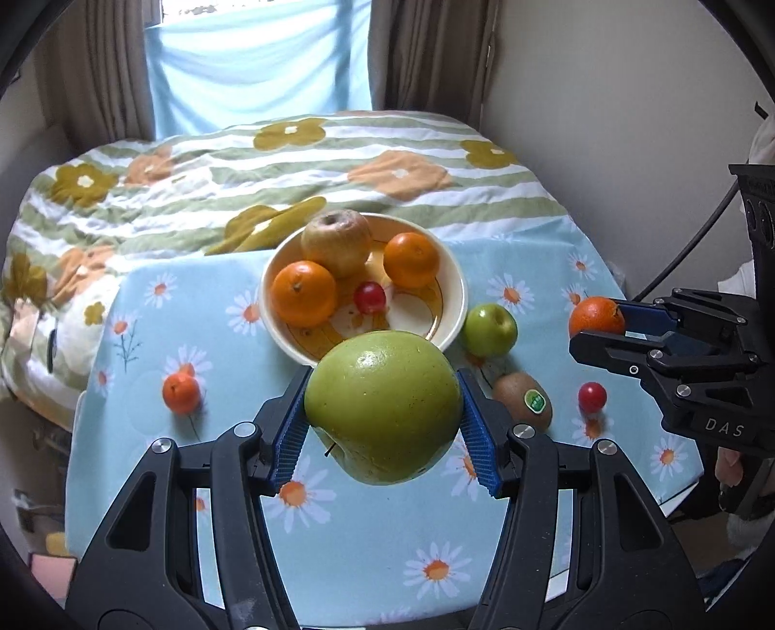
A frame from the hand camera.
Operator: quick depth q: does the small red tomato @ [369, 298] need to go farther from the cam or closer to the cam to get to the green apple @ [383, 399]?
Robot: Closer.
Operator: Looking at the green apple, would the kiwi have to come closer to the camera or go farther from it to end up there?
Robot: Closer.
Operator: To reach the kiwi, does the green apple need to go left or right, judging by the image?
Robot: Right.
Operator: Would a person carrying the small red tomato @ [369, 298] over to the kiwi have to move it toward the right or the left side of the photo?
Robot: Right.
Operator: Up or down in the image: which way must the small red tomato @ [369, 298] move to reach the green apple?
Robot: Down.
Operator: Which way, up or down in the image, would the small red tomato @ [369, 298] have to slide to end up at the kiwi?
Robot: Down.
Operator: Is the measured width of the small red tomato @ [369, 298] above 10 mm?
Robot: Yes.
